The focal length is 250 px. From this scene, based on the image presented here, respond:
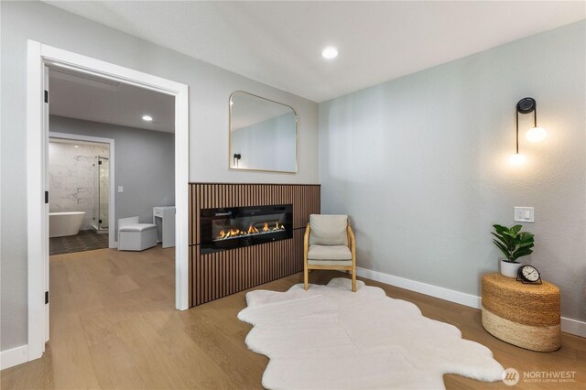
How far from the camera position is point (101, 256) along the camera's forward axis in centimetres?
437

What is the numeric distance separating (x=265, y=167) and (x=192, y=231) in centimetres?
123

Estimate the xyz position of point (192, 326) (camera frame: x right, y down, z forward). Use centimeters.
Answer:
(-87, 114, 214)

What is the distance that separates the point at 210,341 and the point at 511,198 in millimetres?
2915

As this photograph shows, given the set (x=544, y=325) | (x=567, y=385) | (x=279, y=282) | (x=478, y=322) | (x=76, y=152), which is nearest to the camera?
(x=567, y=385)

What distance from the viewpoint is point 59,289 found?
9.48 ft

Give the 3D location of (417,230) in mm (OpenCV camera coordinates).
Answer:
(1461, 412, 2885)

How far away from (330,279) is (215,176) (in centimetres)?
195

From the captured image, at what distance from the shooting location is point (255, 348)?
180cm

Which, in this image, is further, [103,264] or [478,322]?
[103,264]

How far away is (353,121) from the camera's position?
346cm

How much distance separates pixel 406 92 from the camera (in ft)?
9.74

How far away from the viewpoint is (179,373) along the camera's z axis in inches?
62.2

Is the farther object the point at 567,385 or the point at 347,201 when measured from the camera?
the point at 347,201

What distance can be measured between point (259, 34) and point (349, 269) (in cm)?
251

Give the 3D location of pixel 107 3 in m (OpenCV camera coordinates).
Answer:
(-1.36, -1.41, 1.81)

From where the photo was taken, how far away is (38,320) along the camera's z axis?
5.72ft

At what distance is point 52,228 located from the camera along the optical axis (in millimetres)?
5996

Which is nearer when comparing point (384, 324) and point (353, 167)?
point (384, 324)

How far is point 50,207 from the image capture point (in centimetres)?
666

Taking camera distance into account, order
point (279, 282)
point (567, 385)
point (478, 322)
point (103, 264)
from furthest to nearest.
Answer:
point (103, 264) > point (279, 282) > point (478, 322) > point (567, 385)

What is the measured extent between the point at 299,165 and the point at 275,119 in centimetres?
74

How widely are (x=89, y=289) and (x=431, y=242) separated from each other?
4.00 m
